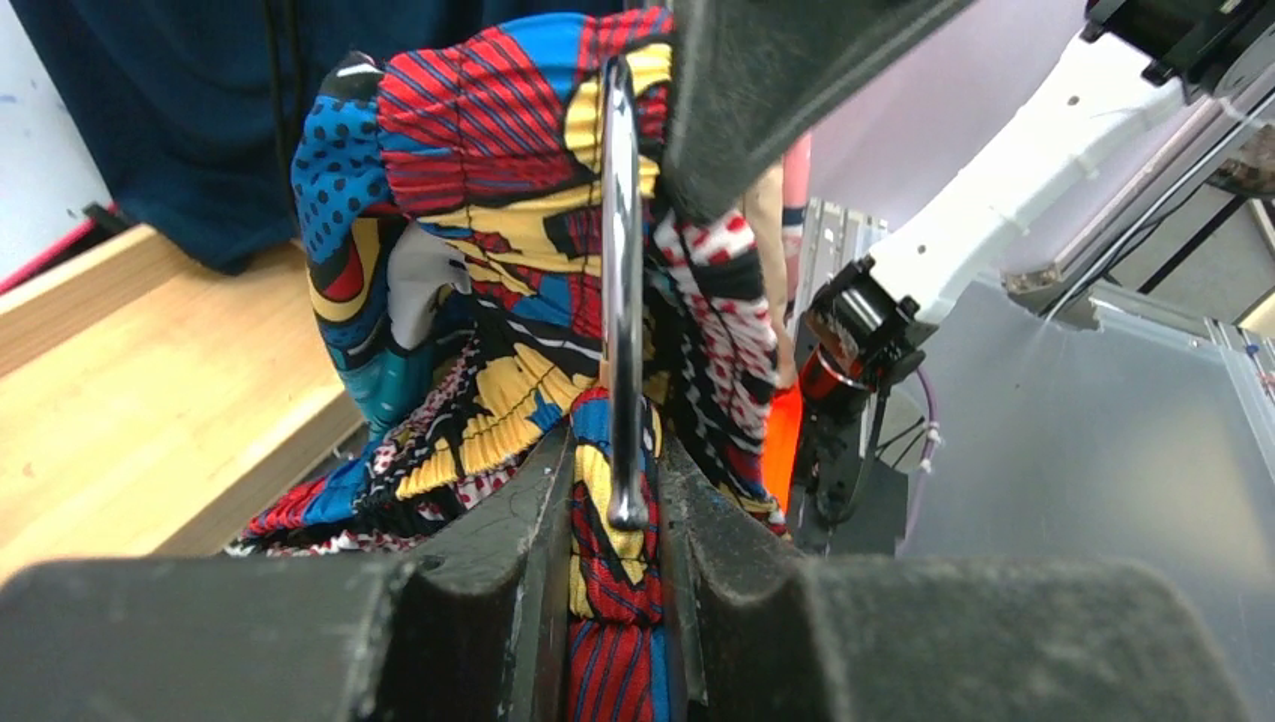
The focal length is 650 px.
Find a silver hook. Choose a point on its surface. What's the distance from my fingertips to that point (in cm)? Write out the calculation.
Where the fingertips would meet: pixel (615, 445), depth ≈ 14.9 cm
Silver hook: pixel (621, 191), depth ≈ 10.3 cm
Ahead = object depth - fingertip depth = 10.3 - 14.9 = -4.6 cm
Right of the fingertips ≈ 0.2 cm
Down from the fingertips ≈ -4.5 cm
Distance = √(ahead² + right² + down²) = √((-4.6)² + 0.2² + (-4.5)²) = 6.4 cm
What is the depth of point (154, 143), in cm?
50.6
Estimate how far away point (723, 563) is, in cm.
7.5
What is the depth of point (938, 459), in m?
0.58
